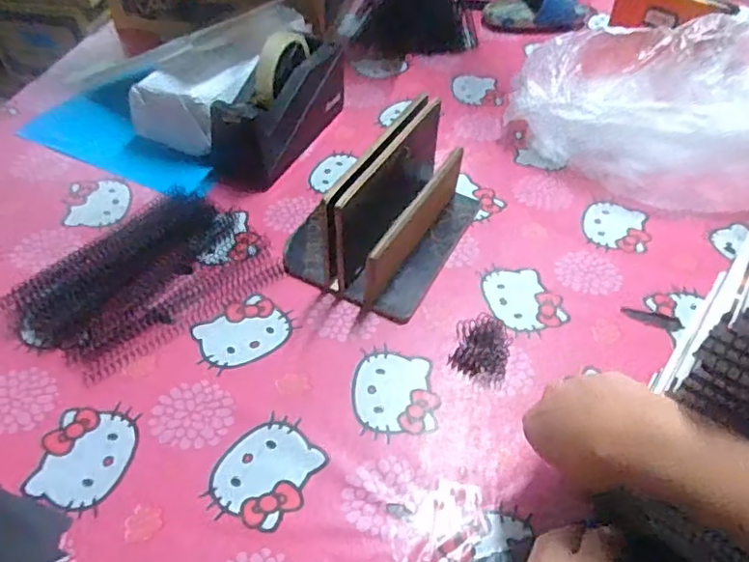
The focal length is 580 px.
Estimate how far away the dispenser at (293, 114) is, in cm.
69.6
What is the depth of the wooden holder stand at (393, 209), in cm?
58.3
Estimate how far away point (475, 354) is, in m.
0.516
